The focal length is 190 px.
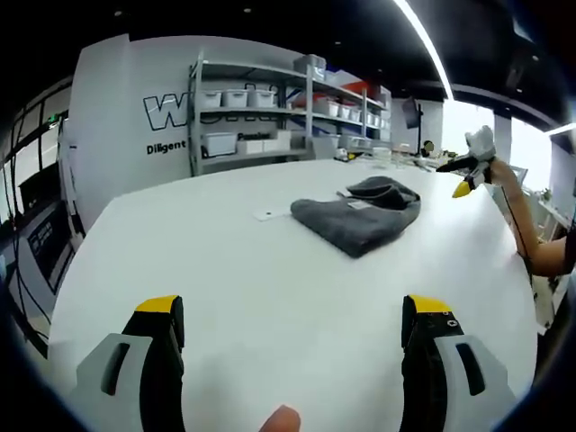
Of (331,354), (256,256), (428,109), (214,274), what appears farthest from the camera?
(428,109)

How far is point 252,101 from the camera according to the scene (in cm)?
199.4

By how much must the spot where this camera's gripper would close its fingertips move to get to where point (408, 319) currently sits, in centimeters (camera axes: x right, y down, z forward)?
(6.8, 0.8, -4.3)

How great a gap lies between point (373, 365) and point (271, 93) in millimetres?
2574

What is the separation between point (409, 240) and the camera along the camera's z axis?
12.08 inches

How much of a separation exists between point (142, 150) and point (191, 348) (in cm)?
251.4

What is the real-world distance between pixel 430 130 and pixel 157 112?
252.27 inches

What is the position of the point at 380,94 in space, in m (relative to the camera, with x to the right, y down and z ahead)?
(2.265, -3.092, 3.791)

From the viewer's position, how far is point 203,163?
73.32 inches

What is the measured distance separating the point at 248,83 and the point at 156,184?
6.306 ft

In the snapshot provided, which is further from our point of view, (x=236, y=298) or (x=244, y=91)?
(x=244, y=91)

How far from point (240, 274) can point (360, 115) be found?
3.890 m

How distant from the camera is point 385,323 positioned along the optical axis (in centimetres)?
15.8

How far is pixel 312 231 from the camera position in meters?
0.345

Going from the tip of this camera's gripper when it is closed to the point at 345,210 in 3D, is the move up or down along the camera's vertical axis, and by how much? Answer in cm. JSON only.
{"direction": "up", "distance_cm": 6.2}

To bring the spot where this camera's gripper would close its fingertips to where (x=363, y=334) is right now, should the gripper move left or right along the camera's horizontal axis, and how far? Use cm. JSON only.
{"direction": "right", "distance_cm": 7.2}

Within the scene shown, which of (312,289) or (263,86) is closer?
(312,289)

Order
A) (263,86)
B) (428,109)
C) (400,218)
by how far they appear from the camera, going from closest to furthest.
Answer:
(400,218) < (263,86) < (428,109)

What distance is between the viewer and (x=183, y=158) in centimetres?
210.8

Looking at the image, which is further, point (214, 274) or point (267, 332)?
point (214, 274)

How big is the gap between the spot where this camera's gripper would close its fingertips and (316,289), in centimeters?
10.2

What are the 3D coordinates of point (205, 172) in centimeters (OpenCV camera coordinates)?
(-112.7, -56.9, 228.2)

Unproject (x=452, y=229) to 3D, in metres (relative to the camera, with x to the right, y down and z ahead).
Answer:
(0.387, 0.032, 0.340)

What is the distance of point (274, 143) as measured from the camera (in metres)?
2.408

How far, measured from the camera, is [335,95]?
315.6 centimetres

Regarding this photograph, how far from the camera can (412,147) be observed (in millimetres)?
4512

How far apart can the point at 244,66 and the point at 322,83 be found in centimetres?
128.2
